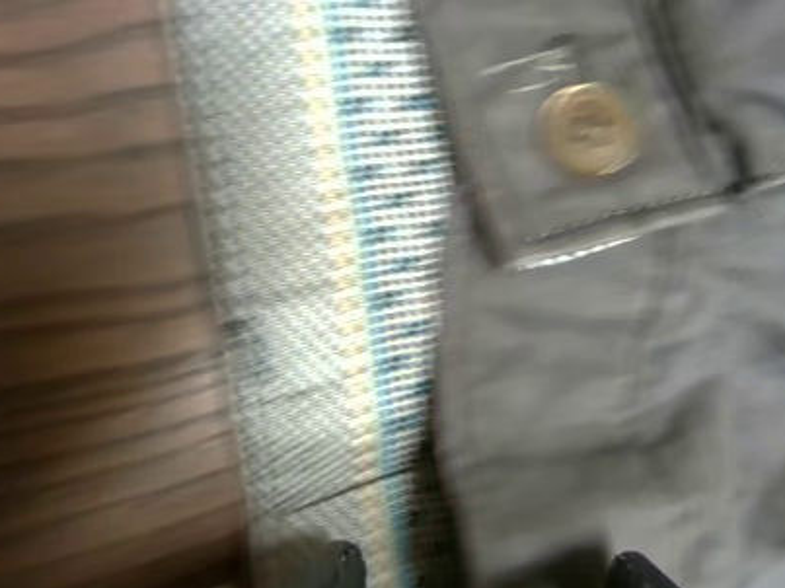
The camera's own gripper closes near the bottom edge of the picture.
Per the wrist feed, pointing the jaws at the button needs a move up.
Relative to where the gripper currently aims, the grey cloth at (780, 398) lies 2.6 in right and 0.1 in up.
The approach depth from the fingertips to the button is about 2.2 in.
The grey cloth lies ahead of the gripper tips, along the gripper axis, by 2.0 in.
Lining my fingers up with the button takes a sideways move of 0.8 in right.
